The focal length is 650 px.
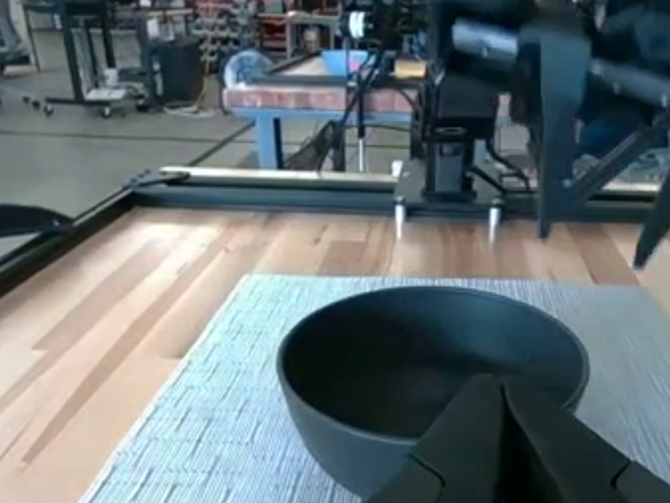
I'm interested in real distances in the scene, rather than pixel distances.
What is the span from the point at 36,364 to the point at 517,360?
0.328 metres

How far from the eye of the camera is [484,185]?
756 mm

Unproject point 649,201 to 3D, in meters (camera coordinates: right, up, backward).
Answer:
(0.381, 0.062, -0.735)

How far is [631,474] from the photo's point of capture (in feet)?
0.213

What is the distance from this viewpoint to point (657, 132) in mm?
269

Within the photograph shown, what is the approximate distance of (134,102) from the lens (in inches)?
206.03

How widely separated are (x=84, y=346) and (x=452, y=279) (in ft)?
0.986

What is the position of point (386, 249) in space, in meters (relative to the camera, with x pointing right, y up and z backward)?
(0.055, 0.001, -0.659)

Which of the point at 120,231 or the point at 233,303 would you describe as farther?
the point at 120,231

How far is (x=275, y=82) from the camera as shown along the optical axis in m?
1.891

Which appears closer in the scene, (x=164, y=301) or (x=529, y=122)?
(x=529, y=122)

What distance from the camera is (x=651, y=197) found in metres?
0.748

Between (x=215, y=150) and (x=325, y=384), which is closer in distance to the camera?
(x=325, y=384)

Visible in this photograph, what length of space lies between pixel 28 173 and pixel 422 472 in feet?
14.107

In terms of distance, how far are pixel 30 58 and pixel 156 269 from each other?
5.104 m

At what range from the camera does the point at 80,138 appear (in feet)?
15.282

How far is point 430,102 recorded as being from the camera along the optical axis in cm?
69.4

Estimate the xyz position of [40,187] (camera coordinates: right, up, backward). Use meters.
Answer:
(-1.515, 0.322, -3.740)

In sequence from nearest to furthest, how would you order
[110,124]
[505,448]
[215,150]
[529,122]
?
1. [505,448]
2. [529,122]
3. [215,150]
4. [110,124]

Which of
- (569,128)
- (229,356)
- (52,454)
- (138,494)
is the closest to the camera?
(569,128)

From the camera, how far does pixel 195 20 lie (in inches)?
192.78

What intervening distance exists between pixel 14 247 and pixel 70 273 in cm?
7.5

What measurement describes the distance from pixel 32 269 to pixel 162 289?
0.125 meters
